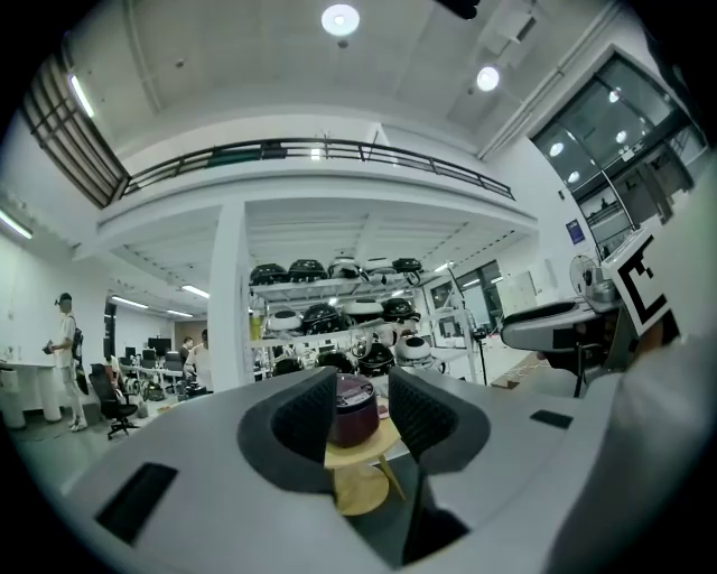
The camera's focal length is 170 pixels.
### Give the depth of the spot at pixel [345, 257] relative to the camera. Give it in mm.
approx. 1503 mm

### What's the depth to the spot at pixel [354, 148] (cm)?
approx. 208.5 cm

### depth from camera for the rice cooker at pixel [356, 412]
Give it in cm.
approx. 48.0 cm

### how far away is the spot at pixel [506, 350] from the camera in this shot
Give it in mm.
approx. 3302 mm

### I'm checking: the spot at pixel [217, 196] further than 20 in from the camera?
yes

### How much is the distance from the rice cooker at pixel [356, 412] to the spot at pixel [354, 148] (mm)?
approx. 2890 mm

